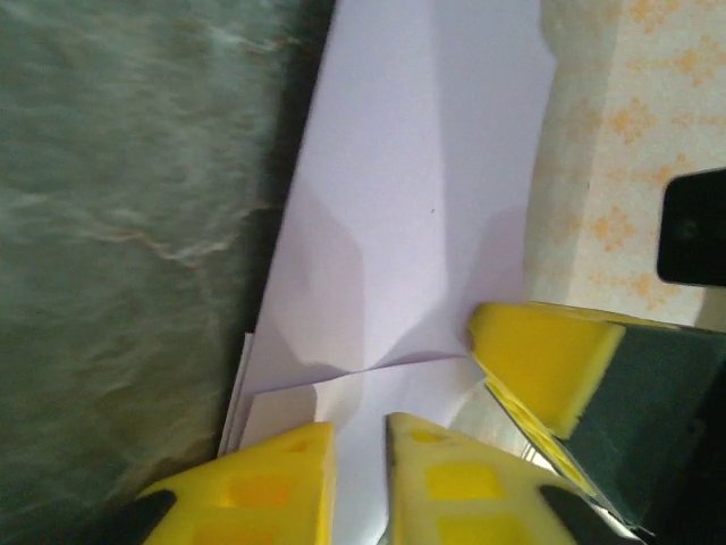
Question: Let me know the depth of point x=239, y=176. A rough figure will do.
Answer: About 7 cm.

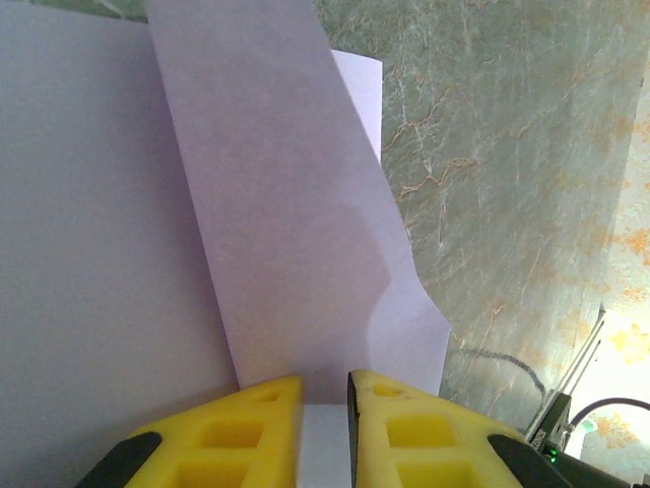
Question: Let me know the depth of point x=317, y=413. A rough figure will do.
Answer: About 10 cm.

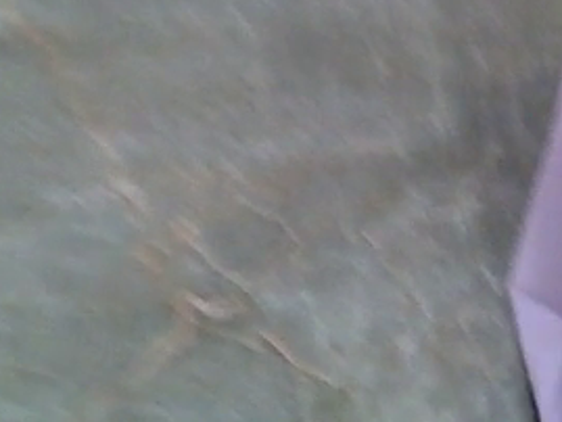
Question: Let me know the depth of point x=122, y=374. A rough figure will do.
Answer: About 16 cm.

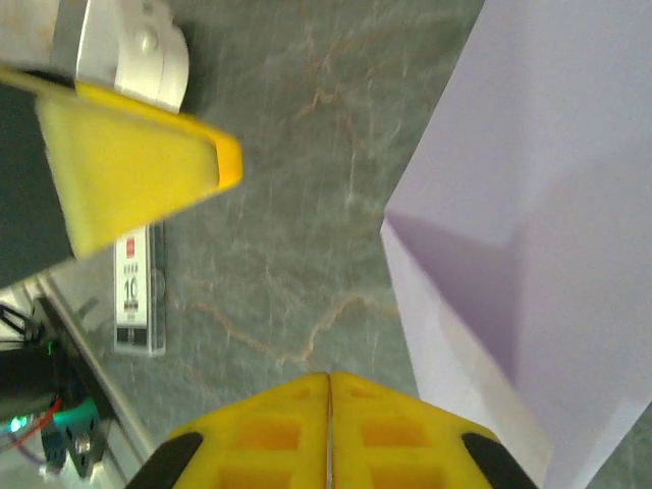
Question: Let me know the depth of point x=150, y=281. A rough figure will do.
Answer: About 26 cm.

